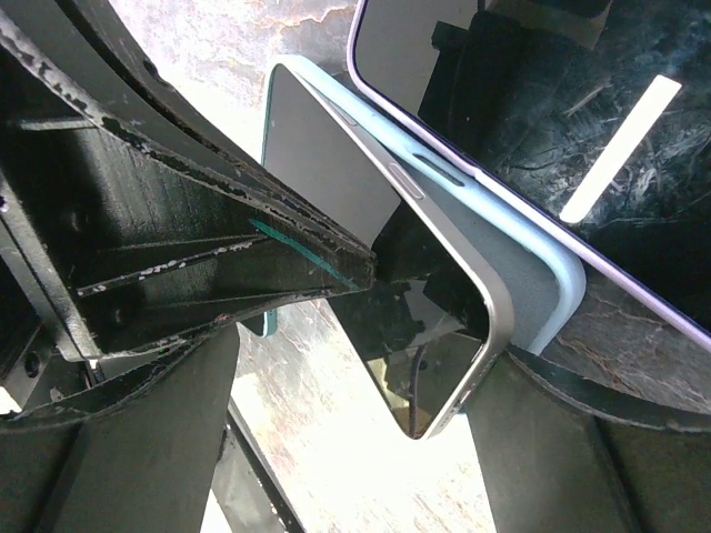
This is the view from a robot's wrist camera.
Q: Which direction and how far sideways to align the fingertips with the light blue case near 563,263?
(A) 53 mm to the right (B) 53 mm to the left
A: A
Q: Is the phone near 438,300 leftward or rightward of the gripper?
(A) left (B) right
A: B
